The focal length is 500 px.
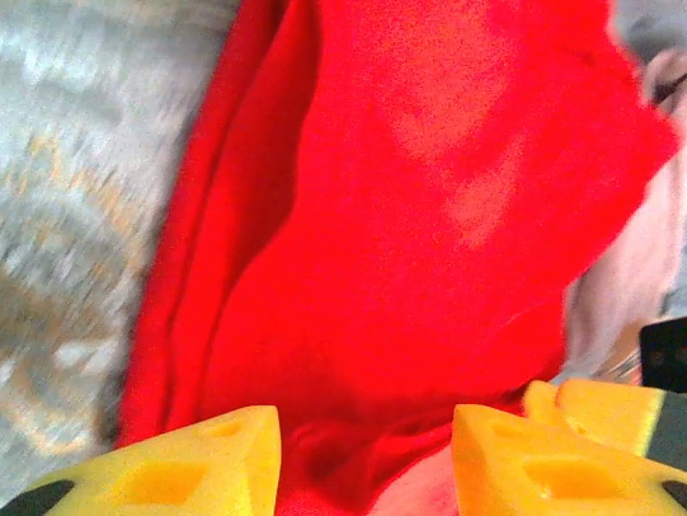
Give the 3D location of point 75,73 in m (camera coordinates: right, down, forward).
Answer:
(-0.050, -0.034, 0.092)

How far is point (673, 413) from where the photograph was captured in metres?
0.197

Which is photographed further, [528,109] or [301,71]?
[528,109]

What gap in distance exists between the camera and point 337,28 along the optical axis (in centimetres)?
12.6

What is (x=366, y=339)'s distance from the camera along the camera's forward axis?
0.516 feet

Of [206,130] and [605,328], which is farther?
[605,328]

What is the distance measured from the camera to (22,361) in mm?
96

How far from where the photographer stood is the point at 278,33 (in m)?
0.118

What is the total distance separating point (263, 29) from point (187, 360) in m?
0.080

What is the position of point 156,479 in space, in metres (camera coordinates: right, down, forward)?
(-0.027, 0.032, 0.073)

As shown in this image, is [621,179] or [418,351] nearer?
[418,351]

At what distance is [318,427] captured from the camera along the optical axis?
151mm

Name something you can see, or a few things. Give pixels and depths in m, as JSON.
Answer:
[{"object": "pink cloth", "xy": [638, 270], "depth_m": 0.303}]

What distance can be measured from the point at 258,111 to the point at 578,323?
0.250 metres

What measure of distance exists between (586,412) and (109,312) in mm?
186

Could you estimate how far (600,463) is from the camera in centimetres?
6.8

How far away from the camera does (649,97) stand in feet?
0.959
